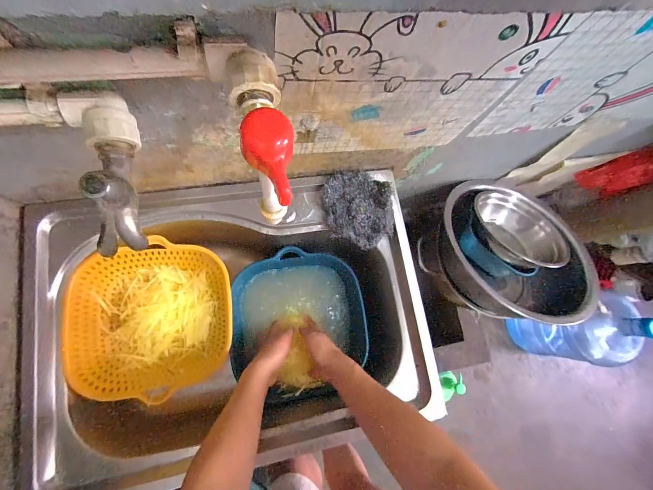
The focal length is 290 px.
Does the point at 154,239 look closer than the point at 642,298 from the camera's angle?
Yes

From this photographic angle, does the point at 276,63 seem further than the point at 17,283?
No

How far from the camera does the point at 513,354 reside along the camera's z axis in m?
1.26

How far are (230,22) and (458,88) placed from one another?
26.1 cm

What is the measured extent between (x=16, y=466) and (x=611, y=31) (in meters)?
0.86

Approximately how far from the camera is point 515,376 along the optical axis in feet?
4.12

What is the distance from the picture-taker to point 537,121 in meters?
0.47

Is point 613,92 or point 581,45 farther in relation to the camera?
point 613,92

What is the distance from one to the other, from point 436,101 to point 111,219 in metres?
0.37

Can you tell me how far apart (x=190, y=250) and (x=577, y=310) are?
78.6 cm

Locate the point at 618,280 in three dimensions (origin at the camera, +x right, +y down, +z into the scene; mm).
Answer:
(1073, 132, 1087)

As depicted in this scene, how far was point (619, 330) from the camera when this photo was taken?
3.183ft

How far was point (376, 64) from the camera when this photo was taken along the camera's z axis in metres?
0.29

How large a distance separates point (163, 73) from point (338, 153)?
27.9cm

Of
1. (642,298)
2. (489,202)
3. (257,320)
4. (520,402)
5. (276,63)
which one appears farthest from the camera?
(520,402)

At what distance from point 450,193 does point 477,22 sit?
42.2 cm

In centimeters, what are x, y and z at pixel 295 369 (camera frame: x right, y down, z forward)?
(-5.8, 23.0, 54.3)

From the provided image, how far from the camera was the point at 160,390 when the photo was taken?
467mm

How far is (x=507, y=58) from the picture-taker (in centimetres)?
31.5

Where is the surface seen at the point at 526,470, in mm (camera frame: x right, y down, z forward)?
(791, 895, 1170)

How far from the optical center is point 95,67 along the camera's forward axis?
0.688 ft

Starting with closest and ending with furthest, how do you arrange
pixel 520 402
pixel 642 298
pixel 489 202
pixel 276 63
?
pixel 276 63 < pixel 489 202 < pixel 642 298 < pixel 520 402

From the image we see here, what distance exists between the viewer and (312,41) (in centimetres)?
25.1
